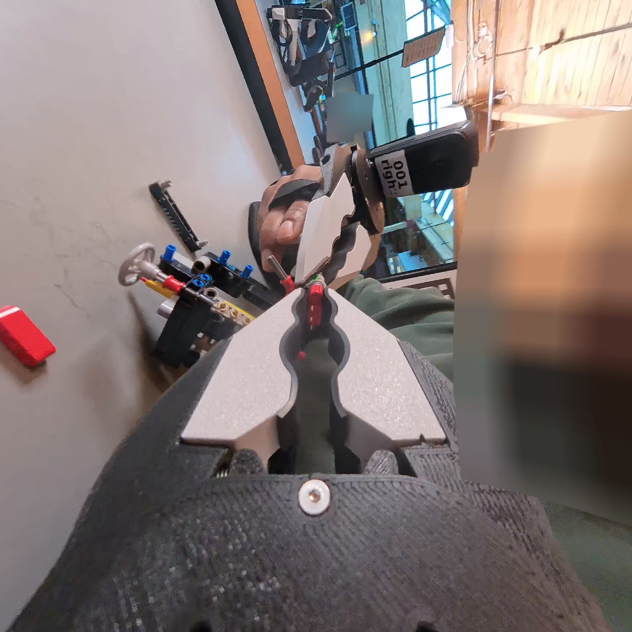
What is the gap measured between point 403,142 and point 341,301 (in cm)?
18.3

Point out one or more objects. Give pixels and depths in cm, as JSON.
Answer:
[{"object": "black toothed beam", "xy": [177, 215], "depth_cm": 20.7}, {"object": "red connector", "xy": [314, 302], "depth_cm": 15.1}, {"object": "grey wheel", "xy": [133, 261], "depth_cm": 12.7}, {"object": "red brick", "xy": [24, 336], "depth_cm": 10.1}]

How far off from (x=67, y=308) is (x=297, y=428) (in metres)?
0.21

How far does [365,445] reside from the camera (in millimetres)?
69

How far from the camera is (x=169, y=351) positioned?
149 millimetres

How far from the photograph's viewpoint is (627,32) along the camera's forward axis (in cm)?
234.8

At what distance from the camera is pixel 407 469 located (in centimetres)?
6.1

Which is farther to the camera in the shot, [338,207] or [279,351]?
[338,207]

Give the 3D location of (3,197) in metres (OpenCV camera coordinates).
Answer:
(-0.131, -0.050, 0.111)

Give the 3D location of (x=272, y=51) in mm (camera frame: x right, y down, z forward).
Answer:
(-87, -532, 533)

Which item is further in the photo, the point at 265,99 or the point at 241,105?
the point at 265,99

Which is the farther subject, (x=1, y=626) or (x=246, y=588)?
(x=1, y=626)

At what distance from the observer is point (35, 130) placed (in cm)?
13.0

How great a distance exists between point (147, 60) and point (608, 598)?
51.1cm

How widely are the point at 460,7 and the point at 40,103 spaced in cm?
607.6

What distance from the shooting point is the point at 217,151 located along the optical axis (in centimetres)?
32.4

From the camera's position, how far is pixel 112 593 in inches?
1.55

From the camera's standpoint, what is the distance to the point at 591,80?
9.009 feet
